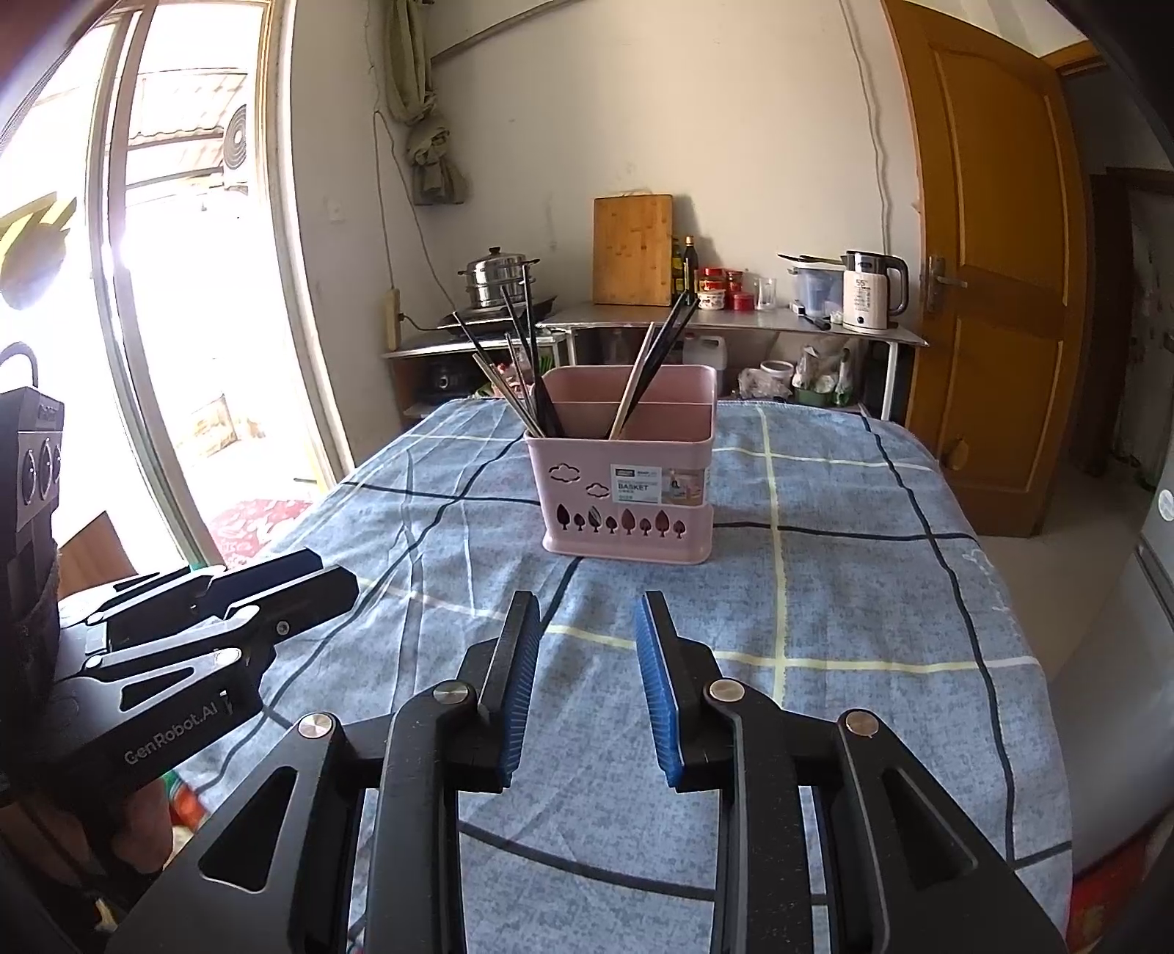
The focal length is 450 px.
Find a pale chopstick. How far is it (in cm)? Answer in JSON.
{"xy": [613, 435], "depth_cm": 34.1}
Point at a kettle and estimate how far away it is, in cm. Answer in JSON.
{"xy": [866, 279], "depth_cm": 97.3}
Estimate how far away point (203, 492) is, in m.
2.352
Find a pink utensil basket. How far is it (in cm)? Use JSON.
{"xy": [633, 498], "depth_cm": 35.3}
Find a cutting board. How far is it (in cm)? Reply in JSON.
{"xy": [633, 227], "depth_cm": 147.1}
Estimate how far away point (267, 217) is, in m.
1.016
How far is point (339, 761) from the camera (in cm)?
6.2
